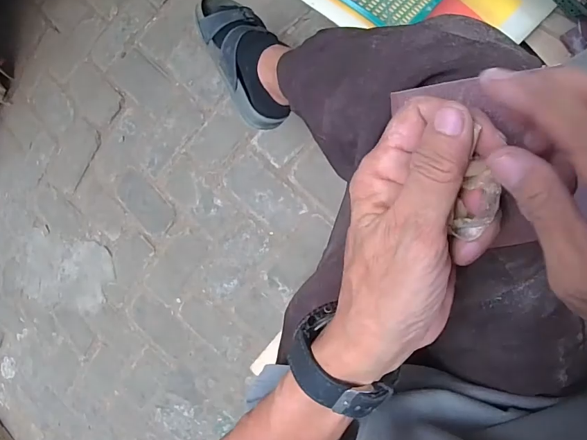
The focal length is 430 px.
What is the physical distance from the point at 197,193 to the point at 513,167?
0.835 meters

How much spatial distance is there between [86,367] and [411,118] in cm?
114.7

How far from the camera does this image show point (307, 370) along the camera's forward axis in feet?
0.737

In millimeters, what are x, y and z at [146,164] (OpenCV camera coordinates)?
(-347, -139, 957)

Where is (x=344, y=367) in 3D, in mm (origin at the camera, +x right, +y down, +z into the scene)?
(25, 74, 204)

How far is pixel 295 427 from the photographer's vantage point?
25.0 cm

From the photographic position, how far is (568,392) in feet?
0.915

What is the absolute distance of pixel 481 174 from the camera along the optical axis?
182 millimetres

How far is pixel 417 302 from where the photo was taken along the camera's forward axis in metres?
0.174

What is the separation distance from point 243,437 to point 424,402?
0.454 feet

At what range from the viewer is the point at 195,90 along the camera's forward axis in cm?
92.8

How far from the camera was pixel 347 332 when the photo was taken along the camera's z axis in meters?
0.195

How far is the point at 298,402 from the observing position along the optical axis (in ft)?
0.797

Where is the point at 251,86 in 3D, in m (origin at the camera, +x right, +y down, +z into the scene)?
(-0.066, -0.195, 0.601)

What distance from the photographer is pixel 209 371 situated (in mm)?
972
